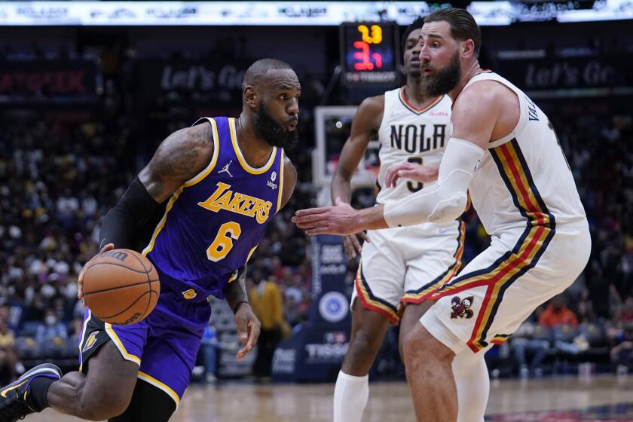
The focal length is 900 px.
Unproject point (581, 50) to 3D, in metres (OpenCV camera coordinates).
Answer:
(7.04, -4.28, 23.92)

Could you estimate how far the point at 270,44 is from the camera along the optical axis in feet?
82.0

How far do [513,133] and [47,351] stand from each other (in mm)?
11330

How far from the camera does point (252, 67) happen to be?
458 centimetres

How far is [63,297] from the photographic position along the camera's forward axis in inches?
598

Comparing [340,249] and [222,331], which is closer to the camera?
[340,249]

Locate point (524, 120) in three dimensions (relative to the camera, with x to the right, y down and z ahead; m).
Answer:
(0.97, -0.42, 4.21)

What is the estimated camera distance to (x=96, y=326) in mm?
4410

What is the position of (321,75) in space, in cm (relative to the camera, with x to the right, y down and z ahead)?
(13, -368, 2448)

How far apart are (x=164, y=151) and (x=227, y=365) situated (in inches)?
442

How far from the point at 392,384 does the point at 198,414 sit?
15.0ft

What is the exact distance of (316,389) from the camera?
39.3ft

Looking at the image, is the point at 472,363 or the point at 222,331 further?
the point at 222,331

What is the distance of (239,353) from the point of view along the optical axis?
452cm

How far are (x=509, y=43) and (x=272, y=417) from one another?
18636 mm

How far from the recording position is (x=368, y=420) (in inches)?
308

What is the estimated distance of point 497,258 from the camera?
13.9 feet

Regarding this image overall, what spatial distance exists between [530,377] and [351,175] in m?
8.86

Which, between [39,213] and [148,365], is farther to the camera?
[39,213]

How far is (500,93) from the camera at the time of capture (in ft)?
13.6

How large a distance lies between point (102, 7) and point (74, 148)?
362 cm

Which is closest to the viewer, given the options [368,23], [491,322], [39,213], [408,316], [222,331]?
[491,322]

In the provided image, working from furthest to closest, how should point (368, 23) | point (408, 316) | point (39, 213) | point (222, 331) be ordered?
point (39, 213) > point (222, 331) > point (368, 23) > point (408, 316)
